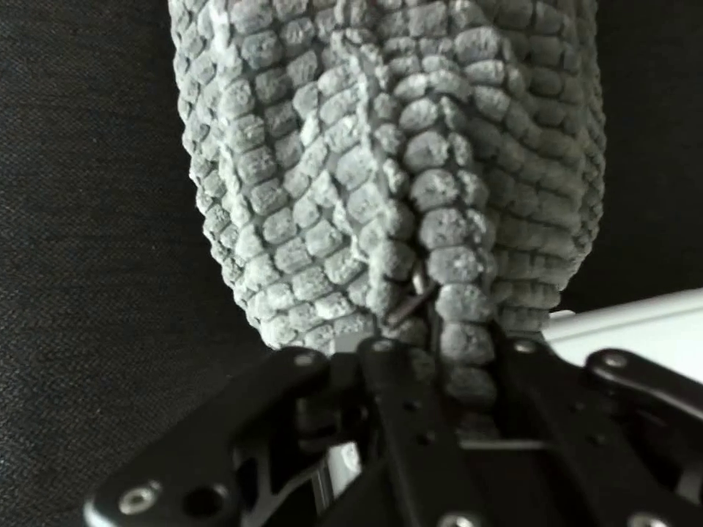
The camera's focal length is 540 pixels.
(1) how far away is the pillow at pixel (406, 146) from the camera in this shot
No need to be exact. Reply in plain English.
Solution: Roughly 14 centimetres.
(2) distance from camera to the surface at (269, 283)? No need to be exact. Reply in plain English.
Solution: Depth: 16 centimetres.
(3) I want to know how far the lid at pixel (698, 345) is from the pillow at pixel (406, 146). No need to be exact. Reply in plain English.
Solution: Approximately 42 centimetres.
